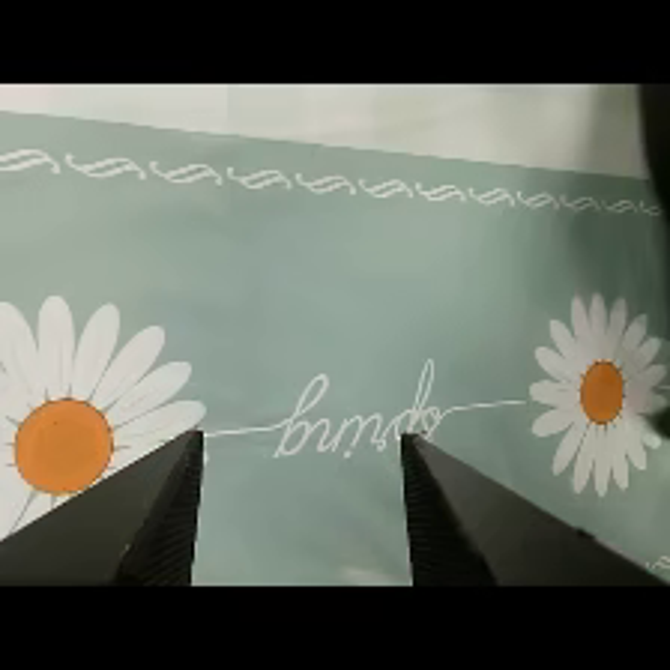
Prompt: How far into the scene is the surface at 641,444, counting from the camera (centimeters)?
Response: 44.9

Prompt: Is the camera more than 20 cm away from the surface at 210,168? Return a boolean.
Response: true

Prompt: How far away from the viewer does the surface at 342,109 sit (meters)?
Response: 0.348

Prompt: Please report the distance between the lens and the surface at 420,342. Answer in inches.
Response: 14.6

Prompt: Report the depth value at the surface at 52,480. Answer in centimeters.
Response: 28.4

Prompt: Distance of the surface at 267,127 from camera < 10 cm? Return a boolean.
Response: false

